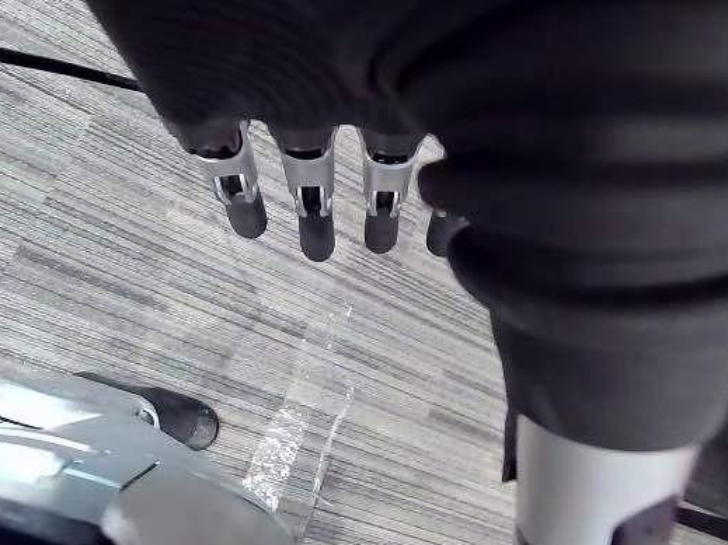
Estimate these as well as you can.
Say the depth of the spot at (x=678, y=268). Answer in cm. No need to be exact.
5 cm
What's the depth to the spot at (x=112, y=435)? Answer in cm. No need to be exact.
22 cm
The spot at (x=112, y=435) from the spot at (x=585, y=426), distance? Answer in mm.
237 mm
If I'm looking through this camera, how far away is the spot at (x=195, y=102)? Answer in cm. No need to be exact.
10 cm
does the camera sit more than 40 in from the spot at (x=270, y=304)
no
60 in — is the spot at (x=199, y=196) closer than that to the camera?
yes
